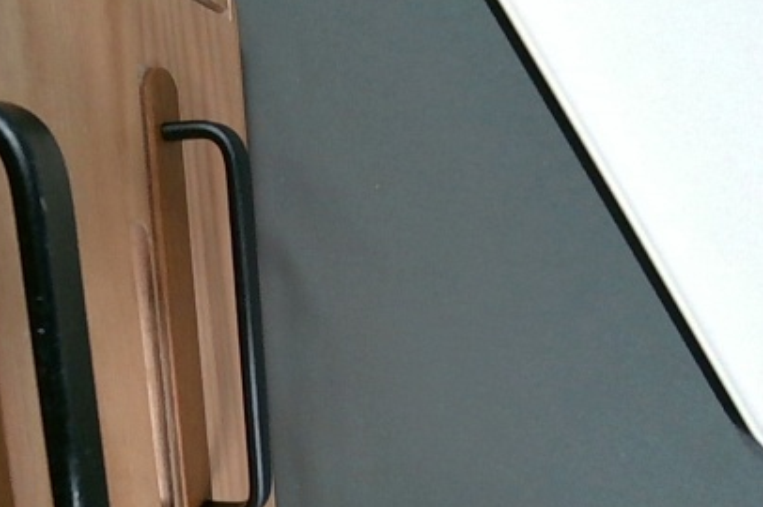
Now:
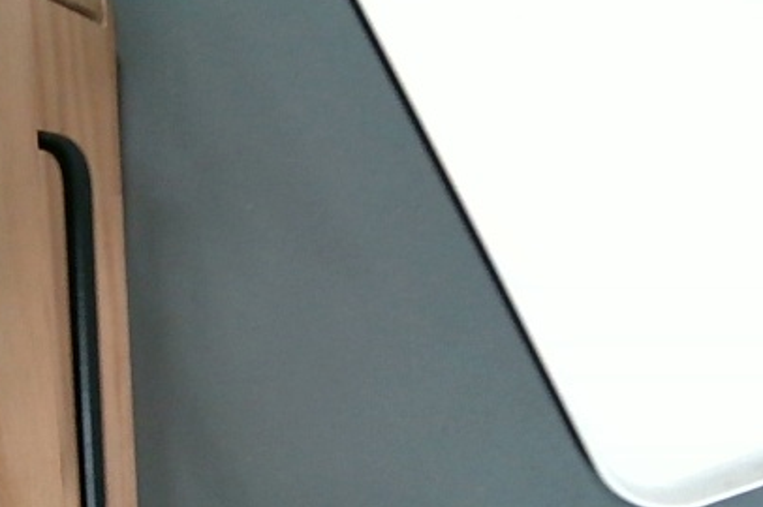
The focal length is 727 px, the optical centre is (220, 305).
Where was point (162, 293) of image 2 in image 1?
[293, 274]
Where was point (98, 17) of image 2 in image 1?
[225, 12]
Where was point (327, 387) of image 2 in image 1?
[462, 358]
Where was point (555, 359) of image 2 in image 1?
[700, 320]
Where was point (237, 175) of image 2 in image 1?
[365, 155]
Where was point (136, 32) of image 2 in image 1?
[260, 23]
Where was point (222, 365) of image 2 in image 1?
[355, 341]
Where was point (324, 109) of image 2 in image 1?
[451, 85]
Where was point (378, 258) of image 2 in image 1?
[511, 228]
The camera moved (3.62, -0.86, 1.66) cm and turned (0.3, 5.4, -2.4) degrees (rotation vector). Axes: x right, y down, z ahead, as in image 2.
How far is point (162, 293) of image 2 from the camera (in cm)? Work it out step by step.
Same point in image 1: (293, 274)
Lens distortion: small
Corrected for the turn = (293, 274) rotated by (-0.3, -5.4, 2.4) degrees = (225, 280)
Shift in x = 225 - 162 = 63 px
Pixels from centre = 225 - 220 = 5 px
Depth = (focal length * move right - pixels from centre * move ahead) / shift = (727 * 3.62 - 5 * 1.66) / 63 = (2631.74 - 8.3) / 63 = 2623.44 / 63 = 41.6 cm
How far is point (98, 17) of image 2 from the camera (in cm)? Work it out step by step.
Same point in image 1: (225, 12)
Lens distortion: small
Corrected for the turn = (225, 12) rotated by (-0.3, -5.4, 2.4) degrees = (169, 15)
Shift in x = 169 - 98 = 71 px
Pixels from centre = 169 - 220 = -51 px
Depth = (focal length * move right - pixels from centre * move ahead) / shift = (727 * 3.62 - (-51) * 1.66) / 71 = (2631.74 - (-84.66)) / 71 = 2716.4 / 71 = 38.3 cm
